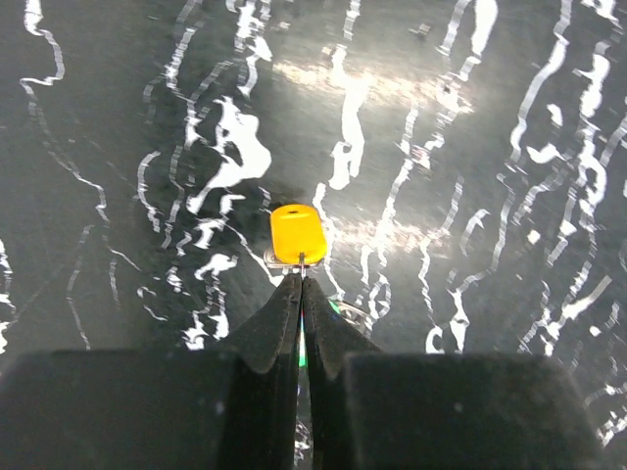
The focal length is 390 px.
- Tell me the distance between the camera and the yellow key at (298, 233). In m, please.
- 0.173 meters
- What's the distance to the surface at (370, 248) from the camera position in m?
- 0.214 meters
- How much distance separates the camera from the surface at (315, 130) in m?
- 0.189 meters
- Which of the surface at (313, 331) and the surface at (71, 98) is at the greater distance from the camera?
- the surface at (71, 98)
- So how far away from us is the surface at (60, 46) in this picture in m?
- 0.165 meters
